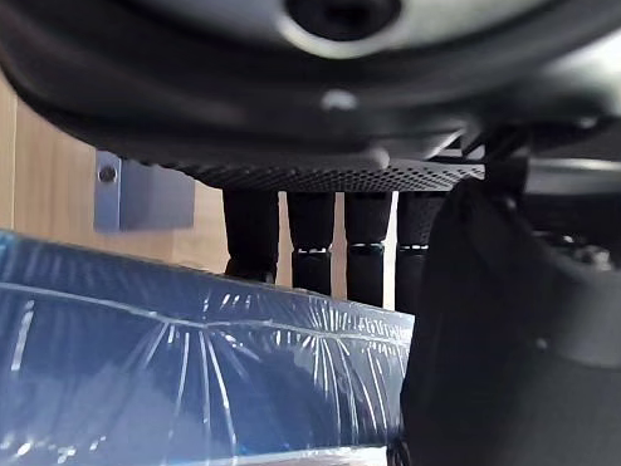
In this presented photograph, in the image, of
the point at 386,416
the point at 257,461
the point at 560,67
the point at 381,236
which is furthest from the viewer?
the point at 381,236

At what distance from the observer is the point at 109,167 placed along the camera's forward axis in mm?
514

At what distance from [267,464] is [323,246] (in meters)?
0.086

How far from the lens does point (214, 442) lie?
0.063 meters

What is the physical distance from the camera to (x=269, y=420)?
70mm

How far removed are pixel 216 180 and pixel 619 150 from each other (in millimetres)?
92

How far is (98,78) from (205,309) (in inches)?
1.76

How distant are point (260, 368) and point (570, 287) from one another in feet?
0.190

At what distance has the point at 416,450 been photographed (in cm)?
6.6

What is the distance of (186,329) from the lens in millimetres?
72

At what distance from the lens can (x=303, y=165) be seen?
0.062 metres

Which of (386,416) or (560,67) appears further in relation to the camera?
(386,416)

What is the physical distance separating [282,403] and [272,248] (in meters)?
0.074

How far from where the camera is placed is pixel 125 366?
0.063m

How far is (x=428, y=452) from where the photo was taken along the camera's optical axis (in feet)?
0.204

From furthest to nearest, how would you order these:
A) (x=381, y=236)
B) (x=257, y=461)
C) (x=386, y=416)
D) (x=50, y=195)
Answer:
(x=50, y=195) > (x=381, y=236) > (x=386, y=416) > (x=257, y=461)

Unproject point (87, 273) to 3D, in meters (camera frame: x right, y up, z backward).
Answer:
(-0.039, -0.007, -0.070)

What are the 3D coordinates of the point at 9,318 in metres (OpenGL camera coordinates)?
(-0.044, -0.013, -0.058)

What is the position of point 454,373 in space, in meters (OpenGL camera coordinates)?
(0.022, -0.022, -0.055)

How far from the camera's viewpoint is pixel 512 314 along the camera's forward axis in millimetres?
44

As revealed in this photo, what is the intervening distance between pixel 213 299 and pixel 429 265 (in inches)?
1.78

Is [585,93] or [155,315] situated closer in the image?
[585,93]

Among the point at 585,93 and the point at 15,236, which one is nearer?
the point at 585,93
